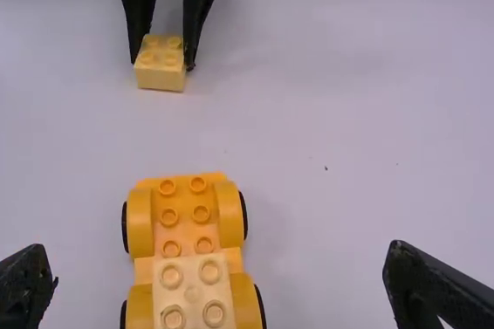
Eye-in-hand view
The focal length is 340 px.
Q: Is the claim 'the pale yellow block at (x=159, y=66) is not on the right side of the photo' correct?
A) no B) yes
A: B)
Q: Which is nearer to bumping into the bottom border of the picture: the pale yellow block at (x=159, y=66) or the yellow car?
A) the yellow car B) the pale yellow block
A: A)
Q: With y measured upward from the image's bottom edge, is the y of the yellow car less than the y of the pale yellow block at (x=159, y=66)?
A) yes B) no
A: A)
